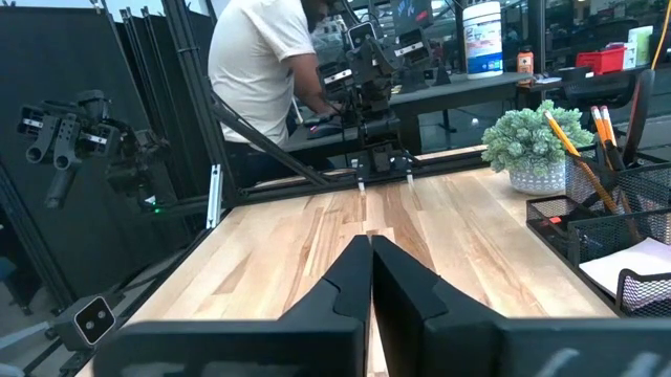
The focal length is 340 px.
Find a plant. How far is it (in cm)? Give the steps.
Location: (525, 147)
Opposite edges: (513, 111), (552, 163)
Span in the image = √((552 - 513)² + (163 - 111)²) = 65 px
True span ≈ 10.0 cm
Distance = focal length · true span / span in the image = 340 · 10.0 / 65 = 52.3 cm
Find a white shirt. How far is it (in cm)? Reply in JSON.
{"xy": [262, 35], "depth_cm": 101.0}
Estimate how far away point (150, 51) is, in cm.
244.5
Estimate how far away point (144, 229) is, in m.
2.31
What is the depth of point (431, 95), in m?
1.00
